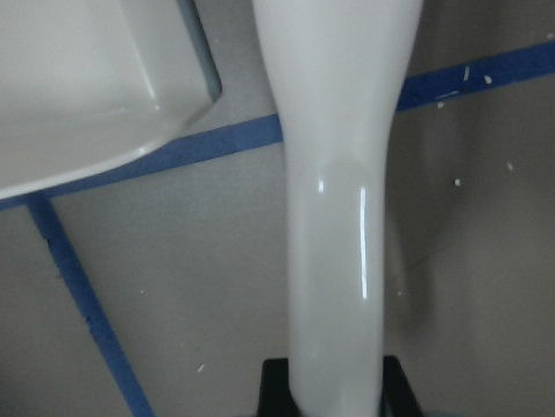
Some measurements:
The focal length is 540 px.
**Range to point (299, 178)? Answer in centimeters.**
12

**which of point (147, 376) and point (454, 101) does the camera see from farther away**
point (147, 376)

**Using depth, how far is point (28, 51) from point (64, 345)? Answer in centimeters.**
12

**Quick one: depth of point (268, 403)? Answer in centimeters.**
13

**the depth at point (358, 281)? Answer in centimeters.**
13

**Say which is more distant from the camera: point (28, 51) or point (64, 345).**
point (64, 345)

